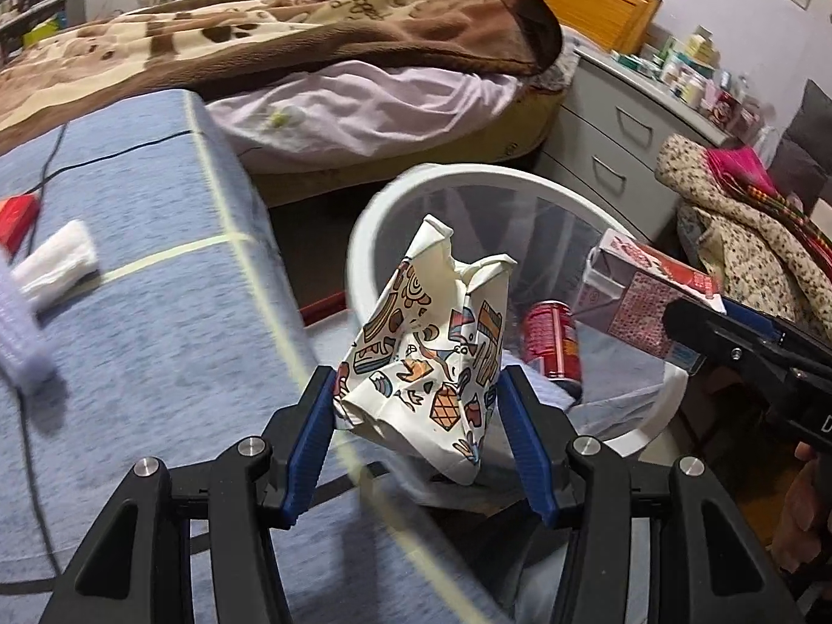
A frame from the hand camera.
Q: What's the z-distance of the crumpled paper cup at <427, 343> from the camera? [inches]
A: That's 4.3 in.
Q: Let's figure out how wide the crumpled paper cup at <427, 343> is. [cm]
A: I'd say 4.4 cm.
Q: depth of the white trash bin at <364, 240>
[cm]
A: Depth: 21.7 cm.
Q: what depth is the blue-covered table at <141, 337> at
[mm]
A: That's 149 mm.
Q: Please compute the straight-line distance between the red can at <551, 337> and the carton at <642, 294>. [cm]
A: About 16.3 cm apart.
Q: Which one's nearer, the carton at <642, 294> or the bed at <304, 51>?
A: Going with the carton.
